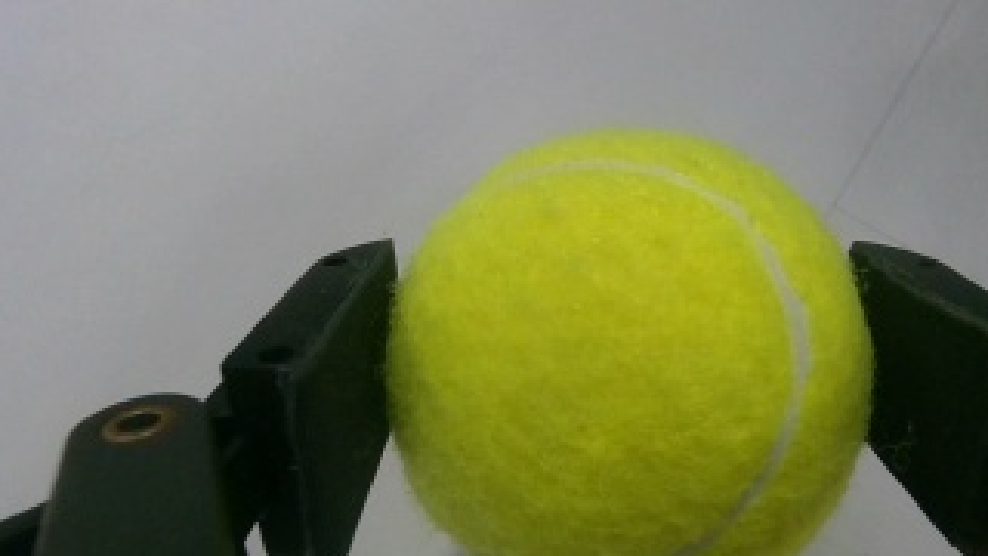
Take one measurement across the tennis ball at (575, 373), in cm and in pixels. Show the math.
Real size ≈ 6.5 cm
Opposite edges: (390, 373), (869, 373)
Size in pixels = 869 - 390 = 479 px
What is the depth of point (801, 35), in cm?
24.3
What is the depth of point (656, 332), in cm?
8.0
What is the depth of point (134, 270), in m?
0.179
